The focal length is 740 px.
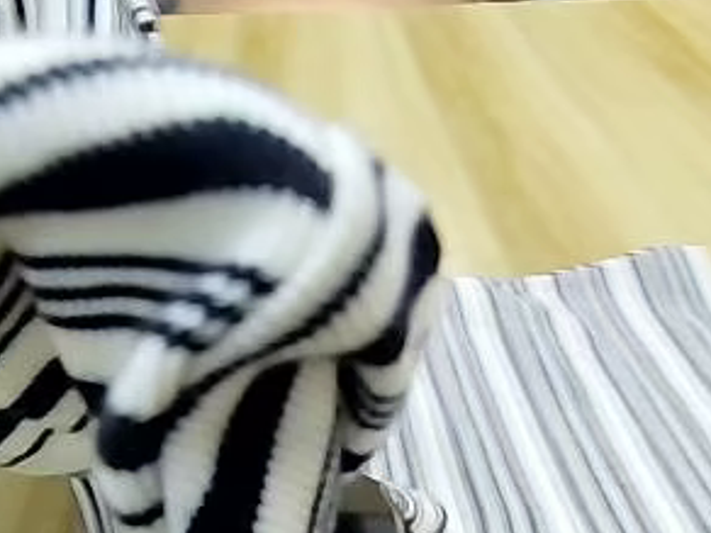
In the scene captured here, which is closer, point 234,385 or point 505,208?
point 234,385

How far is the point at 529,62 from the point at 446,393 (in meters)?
0.425

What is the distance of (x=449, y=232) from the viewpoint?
0.422m

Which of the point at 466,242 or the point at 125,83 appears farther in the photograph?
the point at 466,242

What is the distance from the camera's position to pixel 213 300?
56mm

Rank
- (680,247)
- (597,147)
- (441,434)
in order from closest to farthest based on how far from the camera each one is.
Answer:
(441,434)
(680,247)
(597,147)

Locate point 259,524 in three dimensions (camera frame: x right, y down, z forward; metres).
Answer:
(-0.008, 0.021, 0.057)

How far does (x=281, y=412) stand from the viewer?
0.194 feet

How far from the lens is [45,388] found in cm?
7.2

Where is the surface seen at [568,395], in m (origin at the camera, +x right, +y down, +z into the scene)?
(0.087, 0.053, 0.304)

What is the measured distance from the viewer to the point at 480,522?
0.245m

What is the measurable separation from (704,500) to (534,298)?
13.2cm

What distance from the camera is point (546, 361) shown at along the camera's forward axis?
0.323 m

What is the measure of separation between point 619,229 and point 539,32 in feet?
1.145

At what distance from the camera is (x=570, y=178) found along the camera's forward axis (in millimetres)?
479

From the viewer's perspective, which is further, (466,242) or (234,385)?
(466,242)

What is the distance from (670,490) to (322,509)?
23.8 centimetres

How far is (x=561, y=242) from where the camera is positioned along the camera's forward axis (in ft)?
1.350

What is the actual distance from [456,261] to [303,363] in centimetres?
34.1

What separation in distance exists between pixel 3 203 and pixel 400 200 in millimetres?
31

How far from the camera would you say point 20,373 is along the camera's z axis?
0.069m

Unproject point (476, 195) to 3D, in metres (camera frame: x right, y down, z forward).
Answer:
(0.070, -0.039, 0.460)

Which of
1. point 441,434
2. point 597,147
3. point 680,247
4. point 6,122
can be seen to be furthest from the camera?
point 597,147
